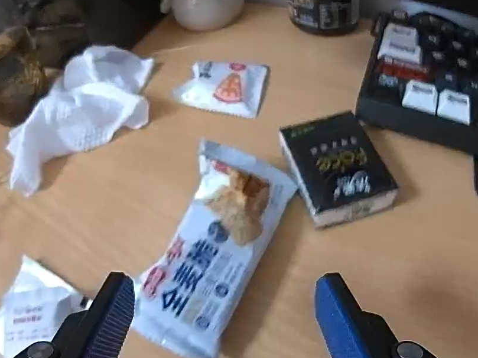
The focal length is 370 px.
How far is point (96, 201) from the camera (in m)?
0.231
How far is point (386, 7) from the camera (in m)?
0.281
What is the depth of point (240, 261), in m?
0.165
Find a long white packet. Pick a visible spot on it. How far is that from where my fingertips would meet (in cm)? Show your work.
Where the fingertips would meet: pixel (225, 286), depth ≈ 12.9 cm
Long white packet: pixel (187, 298), depth ≈ 15.5 cm
Forward = object depth - fingertip depth = 15.5 - 12.9 = 2.6 cm
Right of the fingertips ≈ -1.7 cm
Down from the fingertips ≈ 1.3 cm
Straight-line distance = √(forward² + right² + down²) = √(2.6² + (-1.7)² + 1.3²) = 3.4 cm
